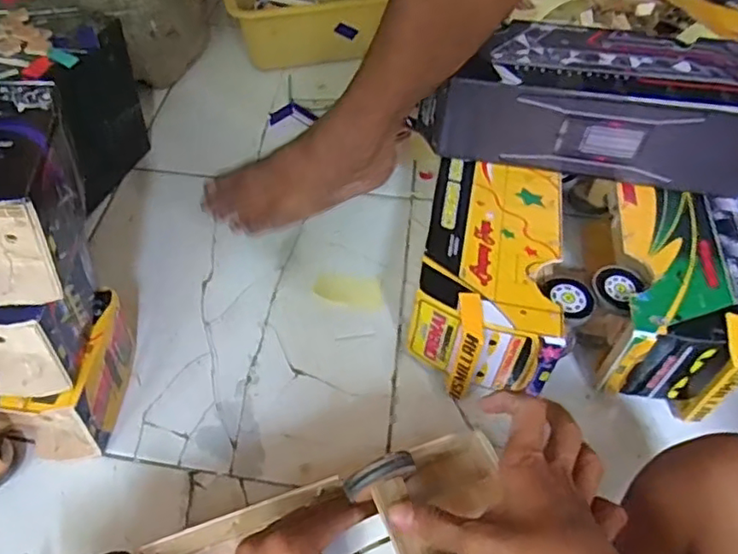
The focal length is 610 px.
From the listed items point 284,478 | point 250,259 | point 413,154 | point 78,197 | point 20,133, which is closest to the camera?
point 20,133

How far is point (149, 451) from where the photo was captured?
0.582m

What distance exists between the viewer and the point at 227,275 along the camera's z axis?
71.9 centimetres

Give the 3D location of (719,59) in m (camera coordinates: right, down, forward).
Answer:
(0.359, -0.226, 0.669)

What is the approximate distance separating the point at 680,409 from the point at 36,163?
616 mm

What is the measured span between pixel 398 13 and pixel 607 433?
1.466 ft

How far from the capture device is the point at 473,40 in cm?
53.1

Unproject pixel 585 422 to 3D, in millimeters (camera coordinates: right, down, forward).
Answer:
(215, 146, 645)

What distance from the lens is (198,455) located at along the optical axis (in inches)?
23.06

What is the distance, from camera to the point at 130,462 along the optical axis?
1.886 feet

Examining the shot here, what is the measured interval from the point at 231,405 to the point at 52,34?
46.1 cm

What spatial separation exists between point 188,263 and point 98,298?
0.594 ft

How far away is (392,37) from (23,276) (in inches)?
14.42

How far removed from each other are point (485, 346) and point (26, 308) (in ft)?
1.302

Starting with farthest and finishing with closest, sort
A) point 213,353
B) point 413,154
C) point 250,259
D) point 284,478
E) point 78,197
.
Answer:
point 413,154, point 250,259, point 213,353, point 284,478, point 78,197

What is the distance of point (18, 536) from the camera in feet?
1.706

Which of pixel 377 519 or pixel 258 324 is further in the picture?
pixel 258 324

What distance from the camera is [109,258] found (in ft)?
2.373

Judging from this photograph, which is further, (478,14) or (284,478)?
(284,478)

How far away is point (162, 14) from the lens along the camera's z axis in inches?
33.80

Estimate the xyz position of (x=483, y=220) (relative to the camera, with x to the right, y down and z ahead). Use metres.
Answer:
(0.117, -0.059, 0.650)

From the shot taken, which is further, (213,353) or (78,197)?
(213,353)

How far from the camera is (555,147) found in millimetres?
672
